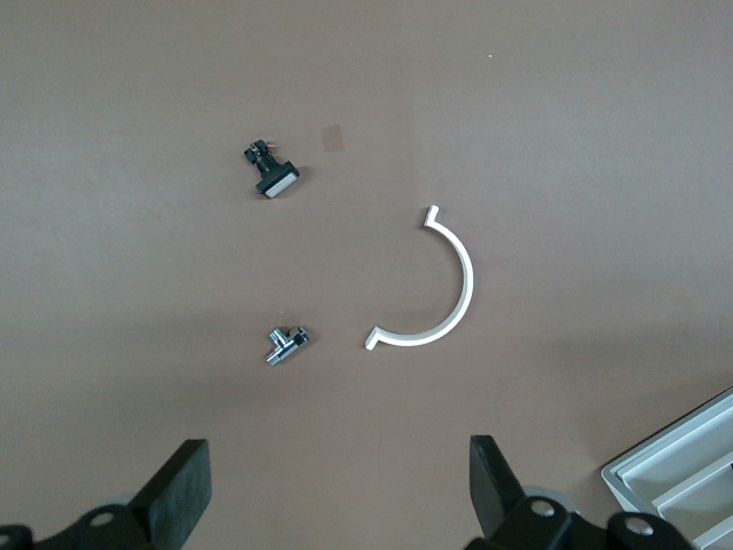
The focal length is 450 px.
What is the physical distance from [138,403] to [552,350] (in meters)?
0.546

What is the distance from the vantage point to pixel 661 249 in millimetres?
564

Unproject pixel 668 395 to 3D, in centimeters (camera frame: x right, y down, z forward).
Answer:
(39.8, 15.4, 58.6)

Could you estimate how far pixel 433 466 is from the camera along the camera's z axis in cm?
59.3

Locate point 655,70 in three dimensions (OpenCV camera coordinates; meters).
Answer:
(0.351, -0.258, 0.541)

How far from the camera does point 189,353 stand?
1.873ft

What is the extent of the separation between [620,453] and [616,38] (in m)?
0.533

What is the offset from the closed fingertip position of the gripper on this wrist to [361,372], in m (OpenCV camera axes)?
(-0.001, 0.058, 0.413)

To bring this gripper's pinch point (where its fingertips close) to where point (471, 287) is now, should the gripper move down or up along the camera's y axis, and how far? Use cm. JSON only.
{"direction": "up", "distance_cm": 5.4}

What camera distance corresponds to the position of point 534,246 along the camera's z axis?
1.844 feet

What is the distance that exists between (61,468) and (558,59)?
825mm

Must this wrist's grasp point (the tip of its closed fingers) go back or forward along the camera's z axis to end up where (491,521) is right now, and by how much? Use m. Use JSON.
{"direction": "back", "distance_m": 0.043}

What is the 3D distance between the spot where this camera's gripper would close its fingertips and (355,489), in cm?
48.5

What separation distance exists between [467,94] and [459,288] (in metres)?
0.239

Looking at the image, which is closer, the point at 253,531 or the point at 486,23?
the point at 486,23

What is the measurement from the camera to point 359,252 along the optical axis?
1.837ft

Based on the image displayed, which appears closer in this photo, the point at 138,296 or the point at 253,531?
the point at 138,296

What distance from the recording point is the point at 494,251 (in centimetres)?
56.2

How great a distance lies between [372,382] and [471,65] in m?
0.413

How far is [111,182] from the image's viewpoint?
54.5cm

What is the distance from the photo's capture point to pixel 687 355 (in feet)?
1.903

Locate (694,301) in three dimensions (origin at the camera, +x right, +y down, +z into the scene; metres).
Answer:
(0.422, 0.028, 0.572)

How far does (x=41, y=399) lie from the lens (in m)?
0.574

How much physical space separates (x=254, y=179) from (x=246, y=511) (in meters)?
0.441
